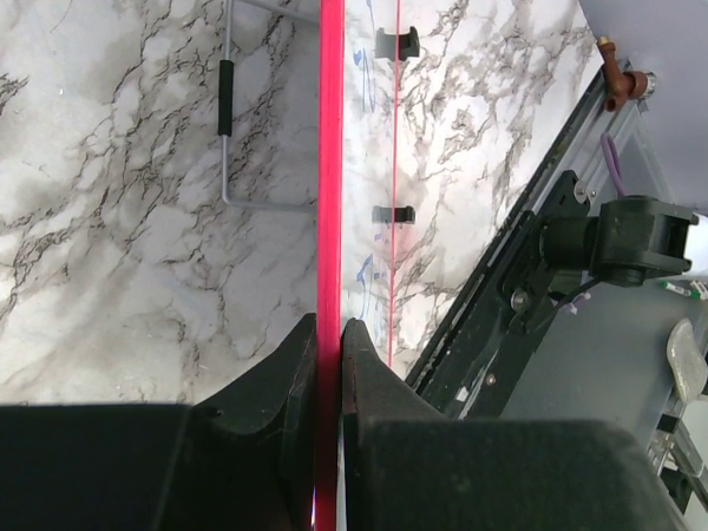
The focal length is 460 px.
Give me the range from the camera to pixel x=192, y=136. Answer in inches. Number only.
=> 12.8
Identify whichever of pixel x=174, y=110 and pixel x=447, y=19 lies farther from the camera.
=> pixel x=447, y=19
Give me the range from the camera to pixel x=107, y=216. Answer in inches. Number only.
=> 11.7
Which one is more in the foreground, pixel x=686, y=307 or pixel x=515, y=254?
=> pixel x=515, y=254
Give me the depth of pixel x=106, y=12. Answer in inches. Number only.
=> 11.5
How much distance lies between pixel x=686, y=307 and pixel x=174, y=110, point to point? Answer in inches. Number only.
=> 35.1
